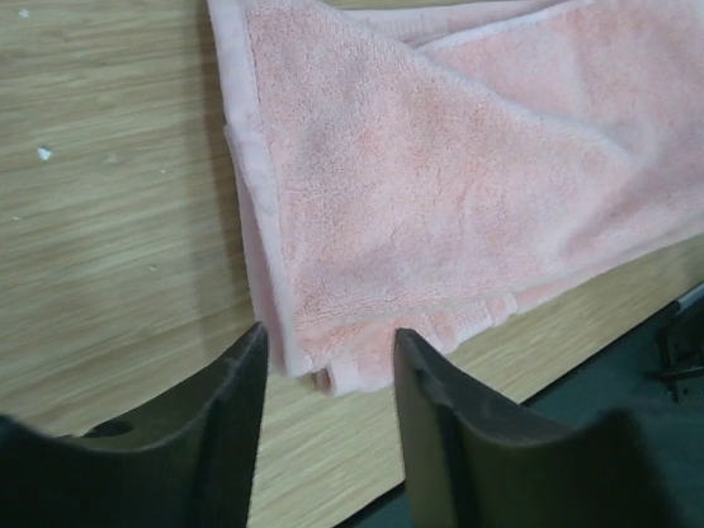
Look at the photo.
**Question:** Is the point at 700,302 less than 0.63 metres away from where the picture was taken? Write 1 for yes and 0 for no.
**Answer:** 1

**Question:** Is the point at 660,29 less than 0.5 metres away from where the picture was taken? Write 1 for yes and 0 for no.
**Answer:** 1

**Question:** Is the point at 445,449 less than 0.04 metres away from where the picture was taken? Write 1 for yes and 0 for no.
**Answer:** 0

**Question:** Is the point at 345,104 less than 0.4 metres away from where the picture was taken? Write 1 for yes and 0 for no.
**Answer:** 1

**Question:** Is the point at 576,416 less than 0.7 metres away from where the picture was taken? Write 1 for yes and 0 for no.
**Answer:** 1

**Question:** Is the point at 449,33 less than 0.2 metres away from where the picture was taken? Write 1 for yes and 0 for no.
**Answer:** 0

